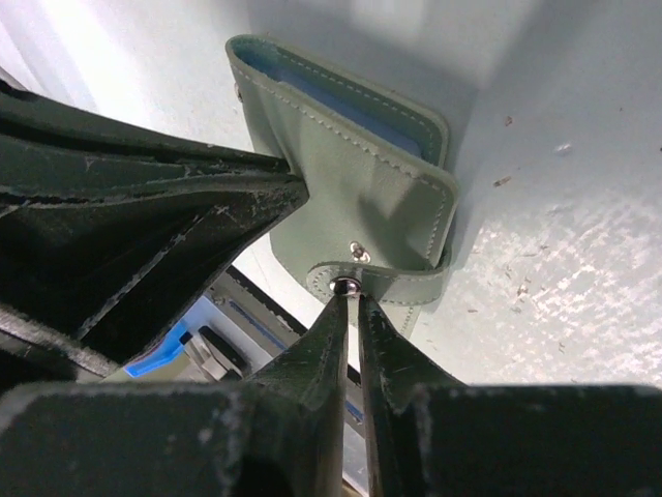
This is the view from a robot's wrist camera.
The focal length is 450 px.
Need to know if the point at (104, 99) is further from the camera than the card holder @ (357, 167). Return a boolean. True
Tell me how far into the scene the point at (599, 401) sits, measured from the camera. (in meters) ~0.032 meters.
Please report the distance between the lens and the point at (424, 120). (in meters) ~0.109 meters.
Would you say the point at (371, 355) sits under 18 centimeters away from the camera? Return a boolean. True
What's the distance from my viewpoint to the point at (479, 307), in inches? ~6.0 inches.
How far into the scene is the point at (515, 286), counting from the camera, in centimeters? ~13.3 centimeters.
